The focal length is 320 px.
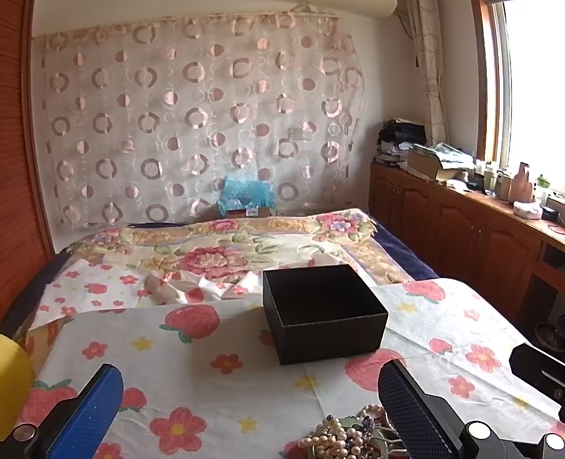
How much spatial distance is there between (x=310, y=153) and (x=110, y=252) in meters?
1.530

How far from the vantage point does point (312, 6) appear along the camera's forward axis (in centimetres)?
189.3

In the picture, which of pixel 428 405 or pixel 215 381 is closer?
pixel 428 405

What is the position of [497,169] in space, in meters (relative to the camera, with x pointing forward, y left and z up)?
(1.620, -1.334, 0.419)

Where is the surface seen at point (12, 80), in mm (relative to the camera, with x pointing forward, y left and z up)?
(759, 964, 616)

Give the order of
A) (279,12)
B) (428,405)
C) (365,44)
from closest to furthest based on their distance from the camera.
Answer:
(428,405) → (279,12) → (365,44)

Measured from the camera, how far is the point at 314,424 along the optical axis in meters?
0.258

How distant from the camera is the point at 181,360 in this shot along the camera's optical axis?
0.331 metres

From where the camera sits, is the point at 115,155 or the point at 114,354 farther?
the point at 115,155

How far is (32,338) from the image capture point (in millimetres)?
481

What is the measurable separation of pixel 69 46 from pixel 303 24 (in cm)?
160.3

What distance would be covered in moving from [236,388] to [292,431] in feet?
0.263

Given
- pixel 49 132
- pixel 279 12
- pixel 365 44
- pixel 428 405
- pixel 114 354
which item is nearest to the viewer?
pixel 428 405

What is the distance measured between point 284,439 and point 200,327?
0.198 metres

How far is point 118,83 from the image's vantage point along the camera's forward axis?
173.2cm

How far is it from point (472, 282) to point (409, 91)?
1.596m

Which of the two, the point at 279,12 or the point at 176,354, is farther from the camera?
the point at 279,12

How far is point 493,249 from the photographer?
130.7 cm

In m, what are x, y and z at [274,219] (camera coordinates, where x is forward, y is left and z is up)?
(1.567, 0.040, 0.048)

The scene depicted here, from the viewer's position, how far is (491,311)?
0.437 m

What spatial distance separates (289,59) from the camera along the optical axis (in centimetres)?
197.9

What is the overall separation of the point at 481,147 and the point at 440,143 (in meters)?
0.294

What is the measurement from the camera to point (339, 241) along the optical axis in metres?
1.416
